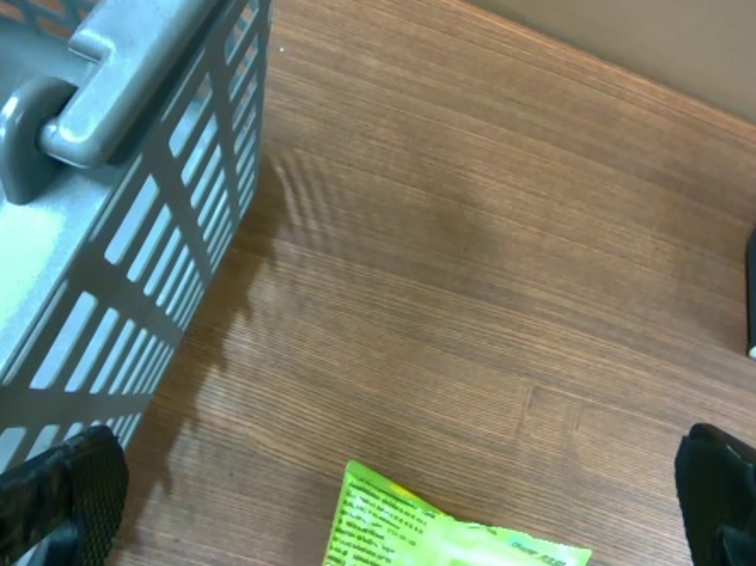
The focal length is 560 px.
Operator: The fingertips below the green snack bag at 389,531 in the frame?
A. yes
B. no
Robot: B
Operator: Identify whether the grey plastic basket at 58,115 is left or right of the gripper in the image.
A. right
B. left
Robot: B
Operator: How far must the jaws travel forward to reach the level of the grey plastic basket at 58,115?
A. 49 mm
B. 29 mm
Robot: A
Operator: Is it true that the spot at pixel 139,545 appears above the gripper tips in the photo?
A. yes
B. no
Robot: B
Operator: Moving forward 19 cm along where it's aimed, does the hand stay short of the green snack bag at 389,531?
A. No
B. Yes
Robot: A
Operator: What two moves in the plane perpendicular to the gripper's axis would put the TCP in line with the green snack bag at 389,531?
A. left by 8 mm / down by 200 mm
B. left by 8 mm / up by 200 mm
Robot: A
